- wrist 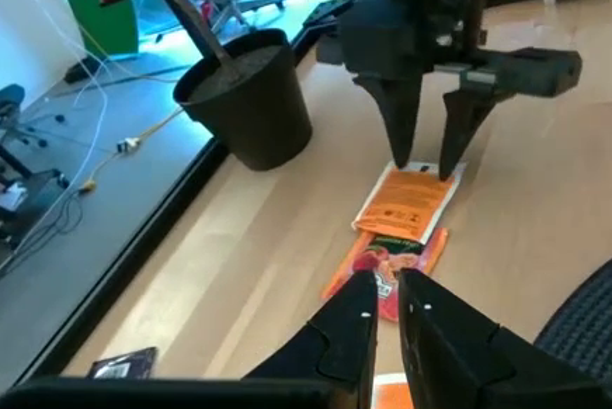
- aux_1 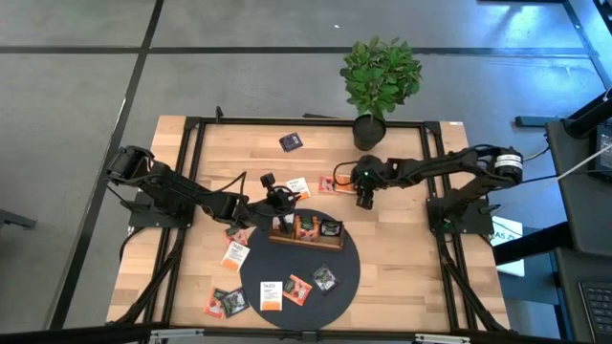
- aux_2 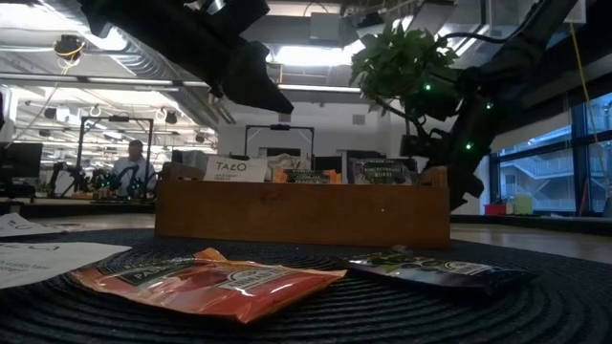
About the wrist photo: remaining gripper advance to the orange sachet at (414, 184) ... 0.244 meters
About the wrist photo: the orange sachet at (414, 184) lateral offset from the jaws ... 0.051 meters right
